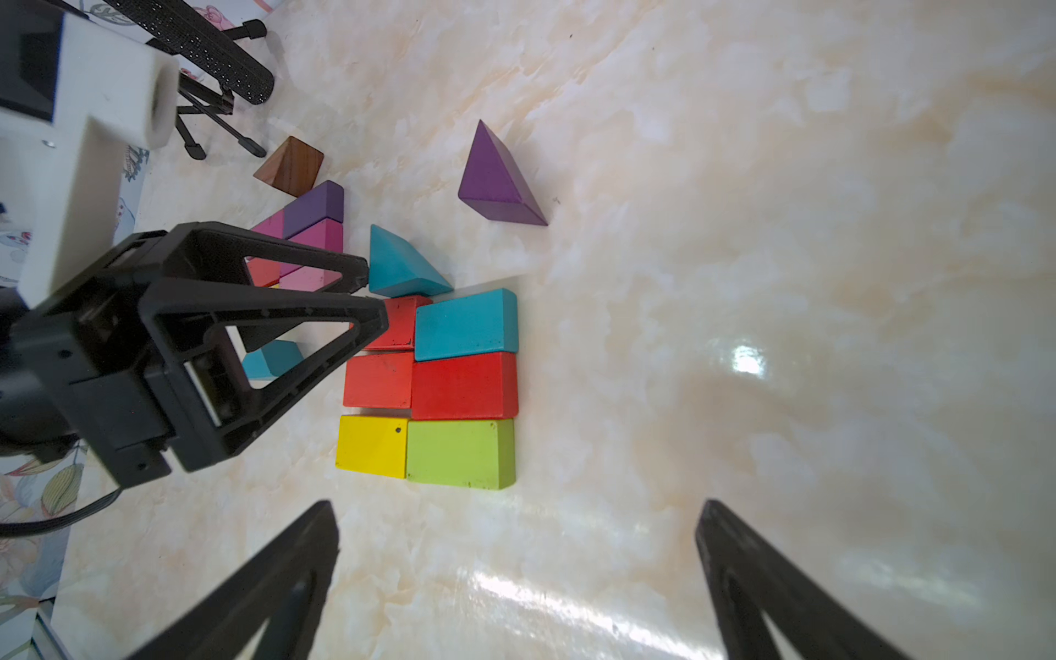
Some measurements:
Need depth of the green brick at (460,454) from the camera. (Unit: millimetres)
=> About 185 mm
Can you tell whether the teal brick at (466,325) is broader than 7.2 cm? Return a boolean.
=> False
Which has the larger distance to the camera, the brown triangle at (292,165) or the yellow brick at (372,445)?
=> The brown triangle
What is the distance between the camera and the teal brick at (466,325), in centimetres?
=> About 19.6 cm
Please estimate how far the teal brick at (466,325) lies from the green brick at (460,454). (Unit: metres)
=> About 0.061 m
